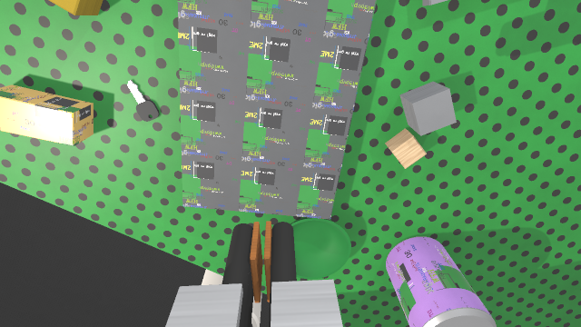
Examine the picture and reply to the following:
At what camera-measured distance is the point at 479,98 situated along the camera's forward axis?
1.022 feet

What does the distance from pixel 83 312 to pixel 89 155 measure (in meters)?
1.76

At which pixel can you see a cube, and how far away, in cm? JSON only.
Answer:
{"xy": [406, 148], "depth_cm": 30.5}

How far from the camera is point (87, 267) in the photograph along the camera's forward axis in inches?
59.76

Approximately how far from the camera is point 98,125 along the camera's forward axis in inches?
12.37

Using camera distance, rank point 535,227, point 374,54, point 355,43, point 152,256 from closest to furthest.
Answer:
point 355,43 < point 374,54 < point 535,227 < point 152,256

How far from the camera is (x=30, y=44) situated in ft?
0.92

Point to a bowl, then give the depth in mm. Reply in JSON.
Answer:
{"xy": [320, 247], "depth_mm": 380}

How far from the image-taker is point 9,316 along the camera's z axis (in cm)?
164.4

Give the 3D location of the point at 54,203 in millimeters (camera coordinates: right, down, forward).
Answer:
(-261, 44, 350)

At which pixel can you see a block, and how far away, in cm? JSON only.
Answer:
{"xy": [428, 108], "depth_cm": 28.0}

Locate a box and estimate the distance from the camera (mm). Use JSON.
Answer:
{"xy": [44, 115], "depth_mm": 274}

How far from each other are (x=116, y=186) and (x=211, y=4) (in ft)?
0.71

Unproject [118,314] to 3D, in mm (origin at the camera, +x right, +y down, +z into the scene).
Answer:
(-899, 790, 1657)

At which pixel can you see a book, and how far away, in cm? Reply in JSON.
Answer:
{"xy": [268, 101], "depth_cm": 28.1}

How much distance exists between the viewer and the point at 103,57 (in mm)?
287

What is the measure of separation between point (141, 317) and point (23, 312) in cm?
59.3

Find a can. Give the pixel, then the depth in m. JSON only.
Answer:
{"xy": [433, 286], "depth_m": 0.312}

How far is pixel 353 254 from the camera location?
39.2 cm

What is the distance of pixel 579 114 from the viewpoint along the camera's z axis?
12.64 inches

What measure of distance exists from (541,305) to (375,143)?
0.35 metres

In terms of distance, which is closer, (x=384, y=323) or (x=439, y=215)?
(x=439, y=215)
